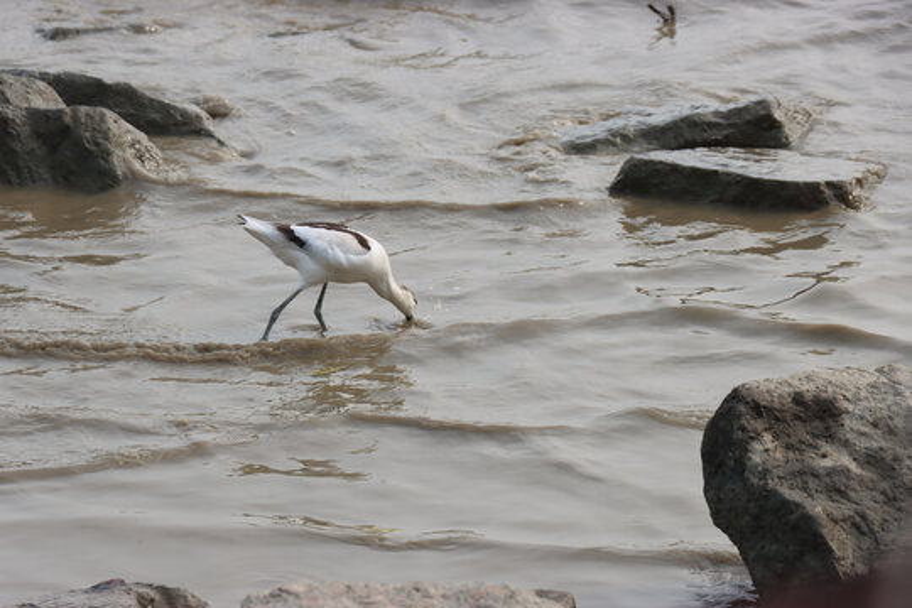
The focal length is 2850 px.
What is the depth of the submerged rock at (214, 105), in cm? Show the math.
Edge pixels: (189, 100), (234, 111)
Real span ≈ 37.8 cm
Apparent span = √((234 − 189)² + (111 − 100)²) = 46 px
Distance = focal length × real span ÷ apparent span = 2850 × 37.8 ÷ 46 = 2342.0 cm
